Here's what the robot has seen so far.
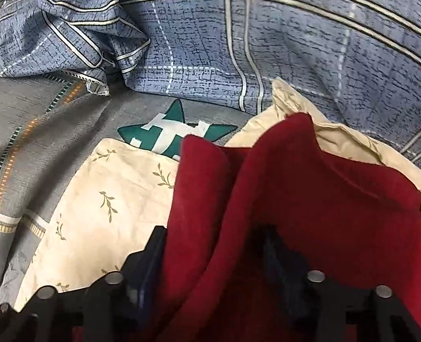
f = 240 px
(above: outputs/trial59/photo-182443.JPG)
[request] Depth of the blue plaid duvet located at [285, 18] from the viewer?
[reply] Around 112 mm.
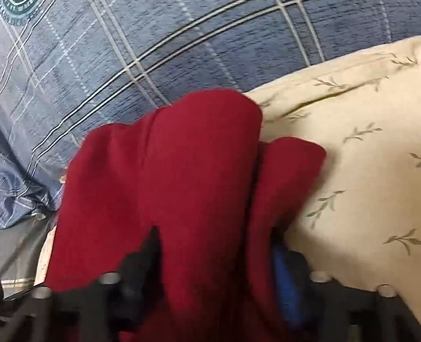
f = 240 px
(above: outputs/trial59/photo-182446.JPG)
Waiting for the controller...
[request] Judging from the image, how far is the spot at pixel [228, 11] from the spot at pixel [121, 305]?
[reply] Around 202 mm.
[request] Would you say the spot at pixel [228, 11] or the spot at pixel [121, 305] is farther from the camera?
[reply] The spot at pixel [228, 11].
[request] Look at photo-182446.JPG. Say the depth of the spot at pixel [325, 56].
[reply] Around 167 mm.
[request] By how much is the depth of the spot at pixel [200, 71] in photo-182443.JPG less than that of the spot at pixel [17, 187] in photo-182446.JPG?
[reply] 212 mm.
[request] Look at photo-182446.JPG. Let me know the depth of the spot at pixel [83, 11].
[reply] Around 188 mm.
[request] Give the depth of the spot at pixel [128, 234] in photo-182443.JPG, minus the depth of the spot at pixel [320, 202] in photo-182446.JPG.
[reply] 28 mm.
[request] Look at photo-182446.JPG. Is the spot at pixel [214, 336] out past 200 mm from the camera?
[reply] No.
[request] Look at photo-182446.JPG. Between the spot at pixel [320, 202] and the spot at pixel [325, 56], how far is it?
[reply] Around 131 mm.
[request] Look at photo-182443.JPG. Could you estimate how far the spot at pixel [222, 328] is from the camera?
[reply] Around 98 mm.
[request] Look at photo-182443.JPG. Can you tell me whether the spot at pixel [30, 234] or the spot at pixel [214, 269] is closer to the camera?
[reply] The spot at pixel [214, 269].
